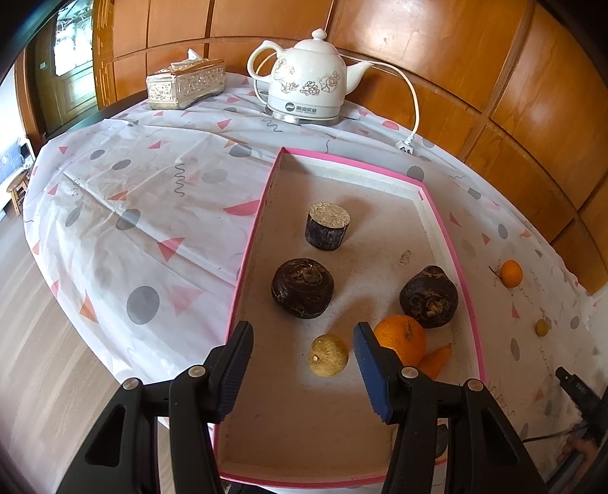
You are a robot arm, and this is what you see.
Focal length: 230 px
Q1. how far is the white kettle located at (307,81) from the silver tissue box located at (186,83) in real life
No need to be exact.
A1. 0.26 meters

Q2. how far is the tan round fruit located at (328,355) from the spot at pixel (298,215) in real life
No need to be exact.
A2. 0.14 meters

Q3. how far is the spot at pixel (231,370) from the orange wedge located at (435,359) in real life
No need to be exact.
A3. 0.14 meters

Q4. how far is the spot at pixel (254,144) from the spot at pixel (208,229) in real life
No need to be exact.
A4. 0.17 meters

Q5. how far is the spot at pixel (434,394) from the spot at pixel (208,331) in real life
No need to be exact.
A5. 0.14 meters

